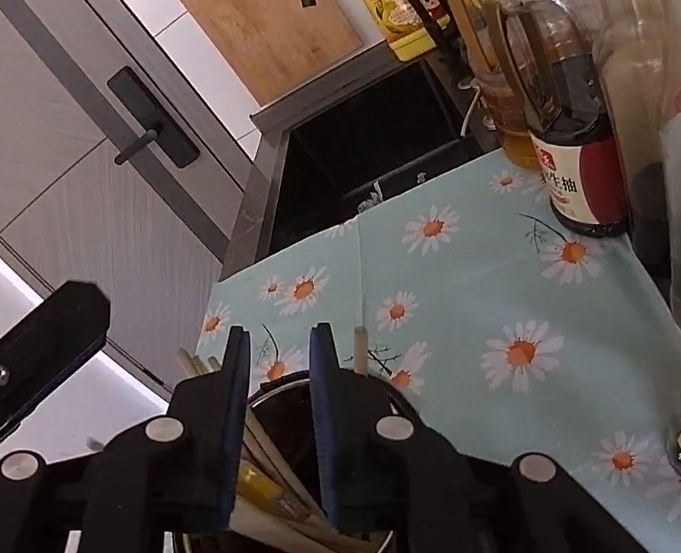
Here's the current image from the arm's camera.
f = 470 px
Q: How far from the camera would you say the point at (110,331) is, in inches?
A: Approx. 59.0 inches
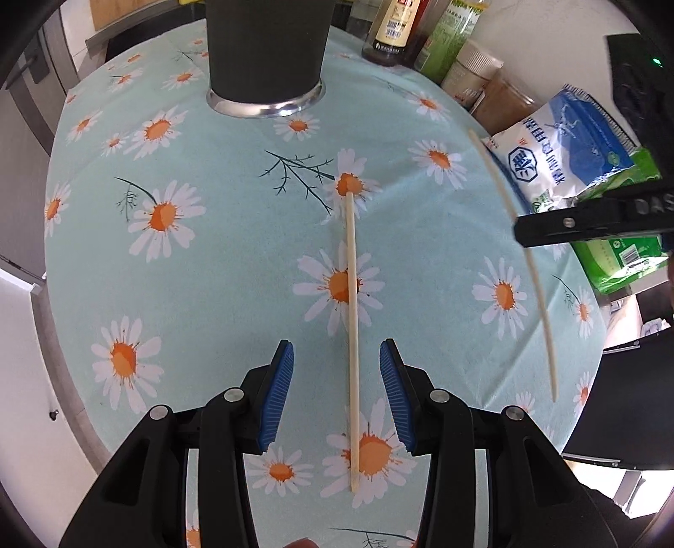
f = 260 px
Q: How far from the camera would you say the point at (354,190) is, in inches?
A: Approx. 7.0 inches
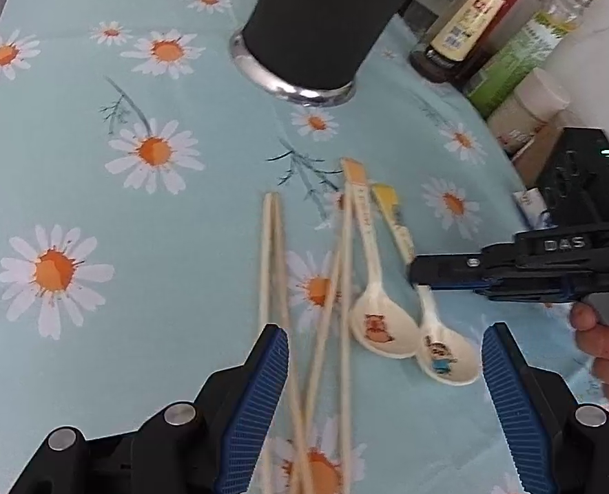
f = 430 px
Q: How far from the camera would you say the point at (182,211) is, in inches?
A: Approx. 9.3 inches
